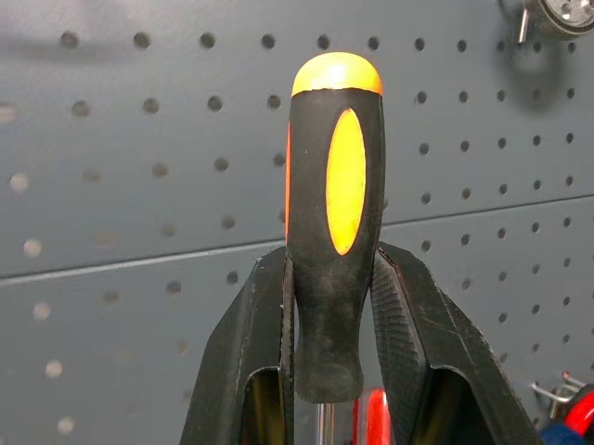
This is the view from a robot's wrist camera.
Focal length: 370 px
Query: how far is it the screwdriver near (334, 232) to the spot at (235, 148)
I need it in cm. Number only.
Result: 9.1
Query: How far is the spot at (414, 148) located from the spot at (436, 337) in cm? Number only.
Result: 13.7
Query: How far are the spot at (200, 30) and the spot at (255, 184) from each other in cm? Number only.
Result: 6.7
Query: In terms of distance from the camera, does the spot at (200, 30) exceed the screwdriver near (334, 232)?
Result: yes
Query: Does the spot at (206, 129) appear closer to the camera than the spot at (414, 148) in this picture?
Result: yes
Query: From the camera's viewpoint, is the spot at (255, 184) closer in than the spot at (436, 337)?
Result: no
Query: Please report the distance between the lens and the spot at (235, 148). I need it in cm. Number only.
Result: 15.9
